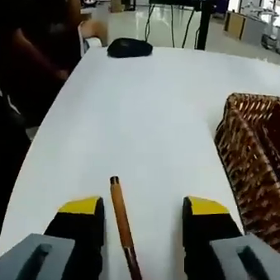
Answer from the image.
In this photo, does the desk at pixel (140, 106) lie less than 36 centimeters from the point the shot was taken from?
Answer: yes
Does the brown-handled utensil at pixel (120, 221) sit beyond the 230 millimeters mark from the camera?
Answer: no
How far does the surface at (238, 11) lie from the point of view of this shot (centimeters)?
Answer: 400.6
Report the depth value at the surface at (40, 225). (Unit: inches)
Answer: 4.4
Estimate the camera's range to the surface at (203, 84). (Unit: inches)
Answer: 10.9
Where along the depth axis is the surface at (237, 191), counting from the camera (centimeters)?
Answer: 13.5
